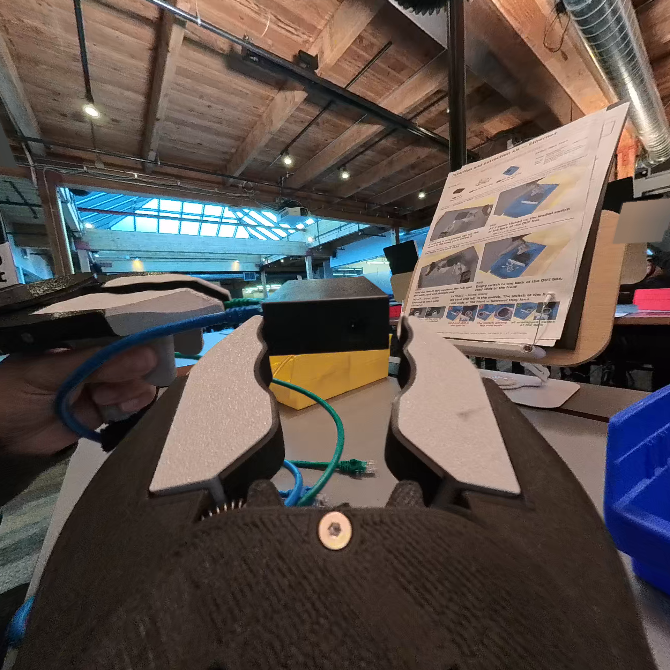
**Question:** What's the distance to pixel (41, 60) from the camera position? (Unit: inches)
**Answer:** 109.6

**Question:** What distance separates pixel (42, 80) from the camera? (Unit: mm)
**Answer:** 2997

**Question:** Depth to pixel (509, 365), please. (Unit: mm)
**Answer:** 2072

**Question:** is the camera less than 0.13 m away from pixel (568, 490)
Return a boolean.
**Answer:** True

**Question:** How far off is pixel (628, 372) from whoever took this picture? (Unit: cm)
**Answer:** 166.0

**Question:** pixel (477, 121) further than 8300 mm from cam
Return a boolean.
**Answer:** False

